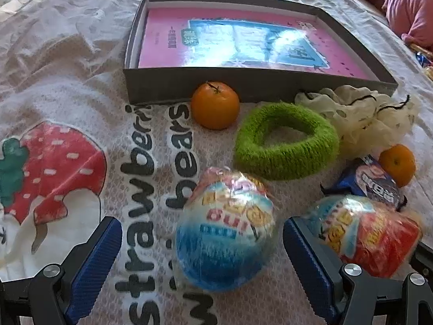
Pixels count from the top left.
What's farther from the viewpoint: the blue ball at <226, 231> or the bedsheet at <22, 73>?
the bedsheet
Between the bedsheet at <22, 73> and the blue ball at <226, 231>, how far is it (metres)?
roughly 0.283 m
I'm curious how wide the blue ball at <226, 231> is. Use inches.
roughly 1.9 in
